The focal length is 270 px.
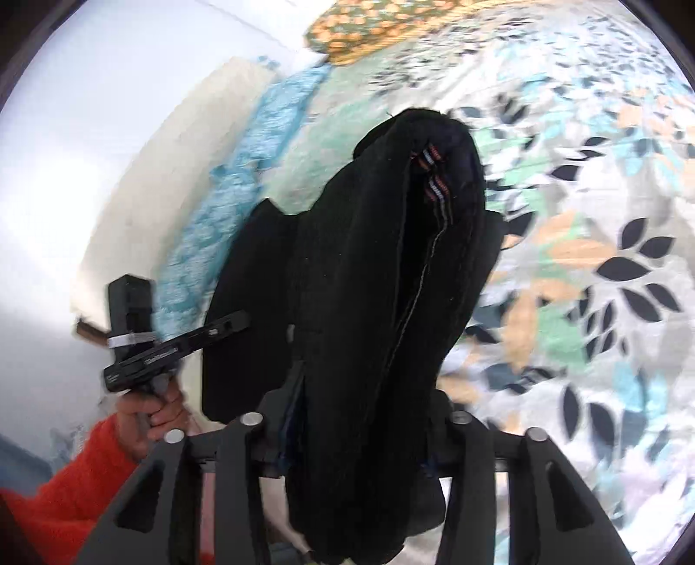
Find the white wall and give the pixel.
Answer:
(87, 130)

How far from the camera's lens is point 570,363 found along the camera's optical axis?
0.134 metres

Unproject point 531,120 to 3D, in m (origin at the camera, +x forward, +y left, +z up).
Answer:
(0.210, -0.212, 0.211)

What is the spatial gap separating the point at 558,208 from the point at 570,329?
0.110m

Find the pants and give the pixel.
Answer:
(369, 283)

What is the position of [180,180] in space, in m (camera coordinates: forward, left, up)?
(0.942, 0.767, 0.535)

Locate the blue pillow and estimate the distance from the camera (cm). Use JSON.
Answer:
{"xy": [243, 191], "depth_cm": 81.6}

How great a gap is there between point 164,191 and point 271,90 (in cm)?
86.5

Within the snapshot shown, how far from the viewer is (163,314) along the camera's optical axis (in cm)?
76.4

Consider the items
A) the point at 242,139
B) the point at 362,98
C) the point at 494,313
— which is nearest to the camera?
the point at 494,313

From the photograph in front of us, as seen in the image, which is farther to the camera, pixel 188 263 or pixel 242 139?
pixel 242 139

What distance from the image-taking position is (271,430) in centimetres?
7.6

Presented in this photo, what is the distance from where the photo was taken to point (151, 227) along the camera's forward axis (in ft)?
2.861

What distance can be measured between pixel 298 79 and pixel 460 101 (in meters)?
1.112

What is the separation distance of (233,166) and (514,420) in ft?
4.158

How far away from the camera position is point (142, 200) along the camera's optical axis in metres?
0.834

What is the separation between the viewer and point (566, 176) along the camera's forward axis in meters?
0.172

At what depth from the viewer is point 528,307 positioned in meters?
0.173

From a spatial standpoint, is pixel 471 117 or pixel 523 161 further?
pixel 471 117

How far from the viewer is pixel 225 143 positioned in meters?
1.080
